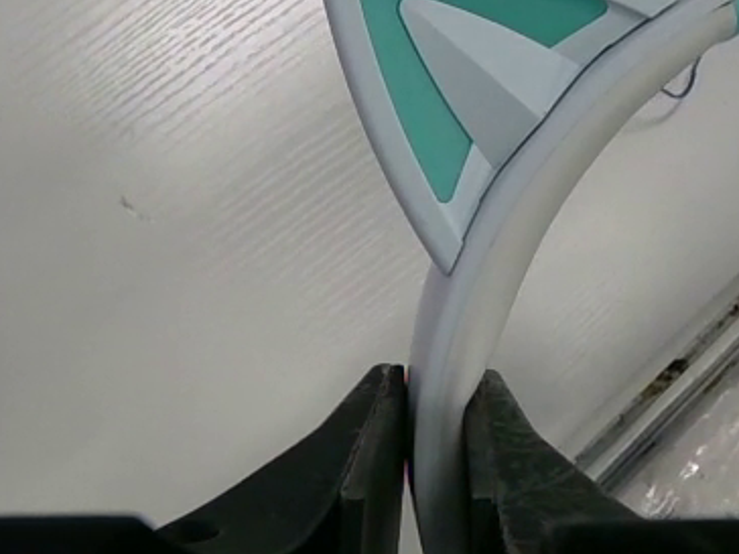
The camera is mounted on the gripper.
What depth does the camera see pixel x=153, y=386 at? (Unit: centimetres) That's 31.2 cm.
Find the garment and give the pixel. This photo doesn't show any garment.
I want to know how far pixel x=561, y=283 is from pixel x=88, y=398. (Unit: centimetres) 19.5 cm or so.
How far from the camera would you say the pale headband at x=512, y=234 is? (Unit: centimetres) Estimated at 11.5 cm.
